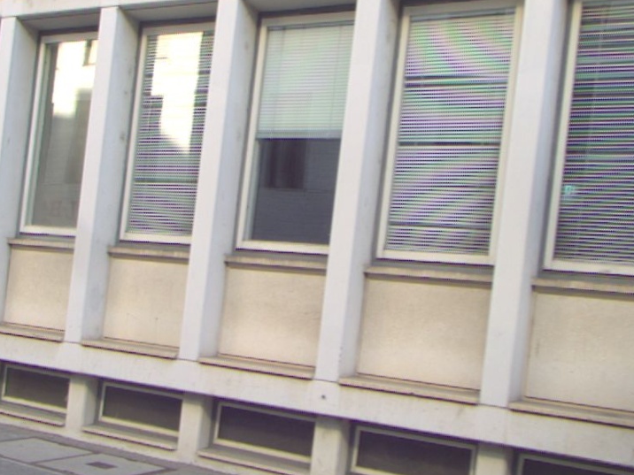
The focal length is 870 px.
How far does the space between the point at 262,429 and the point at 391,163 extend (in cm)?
235

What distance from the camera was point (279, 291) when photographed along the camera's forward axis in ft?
23.9

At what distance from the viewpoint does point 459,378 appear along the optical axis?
6.50m

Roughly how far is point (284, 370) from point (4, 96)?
4.05m

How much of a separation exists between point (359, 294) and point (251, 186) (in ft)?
4.78

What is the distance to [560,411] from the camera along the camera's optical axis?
19.7 feet

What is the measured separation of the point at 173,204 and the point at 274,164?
2950mm

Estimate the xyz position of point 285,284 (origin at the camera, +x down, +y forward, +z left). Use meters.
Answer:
(0.38, 7.27, 0.27)

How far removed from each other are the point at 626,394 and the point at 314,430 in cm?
236

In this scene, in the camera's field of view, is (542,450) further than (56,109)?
No

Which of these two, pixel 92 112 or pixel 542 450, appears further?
pixel 92 112

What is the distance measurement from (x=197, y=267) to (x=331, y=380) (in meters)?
1.56

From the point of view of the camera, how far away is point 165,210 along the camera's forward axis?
8386 mm

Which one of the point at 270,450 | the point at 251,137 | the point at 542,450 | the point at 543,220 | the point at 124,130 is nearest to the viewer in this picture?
the point at 542,450

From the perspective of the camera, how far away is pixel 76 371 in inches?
307

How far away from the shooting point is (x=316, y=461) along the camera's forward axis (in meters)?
6.80

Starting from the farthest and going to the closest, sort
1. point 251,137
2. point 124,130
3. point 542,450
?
point 124,130, point 251,137, point 542,450

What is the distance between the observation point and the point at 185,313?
7.36 metres

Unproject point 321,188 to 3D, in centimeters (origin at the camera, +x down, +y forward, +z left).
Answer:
(-62, 1196, -5)

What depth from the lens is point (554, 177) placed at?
646 centimetres

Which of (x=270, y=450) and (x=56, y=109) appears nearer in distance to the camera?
(x=270, y=450)

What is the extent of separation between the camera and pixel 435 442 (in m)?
6.58

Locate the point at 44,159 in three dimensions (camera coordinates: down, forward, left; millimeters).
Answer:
(-763, 8842, 2768)
